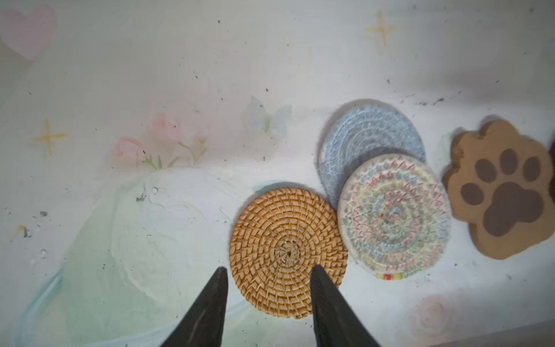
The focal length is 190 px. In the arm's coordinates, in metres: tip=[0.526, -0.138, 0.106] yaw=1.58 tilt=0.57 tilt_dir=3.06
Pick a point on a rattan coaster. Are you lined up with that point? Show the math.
Rattan coaster: pixel (286, 236)
Going straight down, the gripper lands at: (263, 238)
Error right in the image ≈ 0.020 m
Error up in the image ≈ 0.001 m
Image right, in the arm's axes = (cos(yaw), sin(yaw)) = (cos(1.58), sin(1.58)) = (-0.009, 1.000)
Image up, in the arm's axes = (-sin(yaw), cos(yaw)) = (-1.000, -0.009)
Move = error right × image right + error up × image up = 0.020 × (-0.009, 1.000) + 0.001 × (-1.000, -0.009) = (-0.001, 0.020) m
Target = tip + move = (0.526, -0.138) + (-0.001, 0.020) = (0.525, -0.118) m
Distance to move = √((-0.001)² + 0.020²) = 0.02002 m
Lined up (within 0.02 m)? 0.02002 ≥ 0.02, so no
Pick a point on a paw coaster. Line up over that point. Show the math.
Paw coaster: pixel (498, 177)
Going straight down, the gripper lands at: (263, 238)
Error right in the image ≈ 0.231 m
Error up in the image ≈ 0.050 m
Image right, in the arm's axes = (cos(yaw), sin(yaw)) = (cos(1.58), sin(1.58)) = (-0.009, 1.000)
Image up, in the arm's axes = (-sin(yaw), cos(yaw)) = (-1.000, -0.009)
Move = error right × image right + error up × image up = 0.231 × (-0.009, 1.000) + 0.050 × (-1.000, -0.009) = (-0.052, 0.231) m
Target = tip + move = (0.526, -0.138) + (-0.052, 0.231) = (0.474, 0.093) m
Distance to move = √((-0.052)² + 0.231²) = 0.237 m
Lined up before the move (within 0.02 m)? 0.237 ≥ 0.02, so no
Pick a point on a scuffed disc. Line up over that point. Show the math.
Scuffed disc: pixel (394, 212)
Going straight down, the gripper lands at: (263, 238)
Error right in the image ≈ 0.118 m
Error up in the image ≈ 0.020 m
Image right, in the arm's axes = (cos(yaw), sin(yaw)) = (cos(1.58), sin(1.58)) = (-0.009, 1.000)
Image up, in the arm's axes = (-sin(yaw), cos(yaw)) = (-1.000, -0.009)
Move = error right × image right + error up × image up = 0.118 × (-0.009, 1.000) + 0.020 × (-1.000, -0.009) = (-0.021, 0.118) m
Target = tip + move = (0.526, -0.138) + (-0.021, 0.118) = (0.505, -0.020) m
Distance to move = √((-0.021)² + 0.118²) = 0.120 m
Lined up before the move (within 0.02 m)? 0.120 ≥ 0.02, so no
